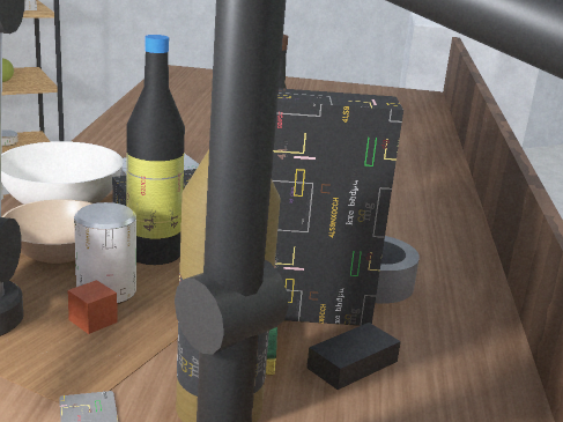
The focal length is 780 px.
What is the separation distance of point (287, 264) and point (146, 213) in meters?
0.223

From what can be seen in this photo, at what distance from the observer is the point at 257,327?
0.591 metres

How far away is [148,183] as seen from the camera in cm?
101.4

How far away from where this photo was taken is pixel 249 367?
609 millimetres

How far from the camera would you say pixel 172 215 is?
3.429ft

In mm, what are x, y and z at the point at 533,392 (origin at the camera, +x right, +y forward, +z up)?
(276, 860, -199)

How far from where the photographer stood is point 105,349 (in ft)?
2.835

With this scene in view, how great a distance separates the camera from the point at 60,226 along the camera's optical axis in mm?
1114

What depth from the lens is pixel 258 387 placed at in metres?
0.752

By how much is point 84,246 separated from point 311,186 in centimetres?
27.8

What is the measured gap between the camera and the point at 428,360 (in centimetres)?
90.2

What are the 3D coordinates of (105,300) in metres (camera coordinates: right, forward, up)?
(-0.203, 0.893, -0.103)

